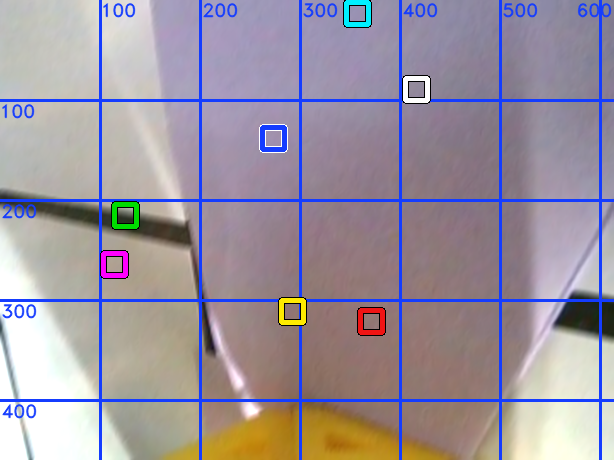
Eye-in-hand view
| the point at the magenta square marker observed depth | 12.5 cm. |
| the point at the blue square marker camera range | 8.3 cm. |
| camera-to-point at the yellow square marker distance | 8.9 cm. |
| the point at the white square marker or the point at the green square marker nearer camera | The point at the white square marker. |
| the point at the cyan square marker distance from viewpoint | 6.9 cm. |
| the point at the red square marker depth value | 8.0 cm. |
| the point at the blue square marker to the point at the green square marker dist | 4.5 cm. |
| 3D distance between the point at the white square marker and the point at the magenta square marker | 7.7 cm. |
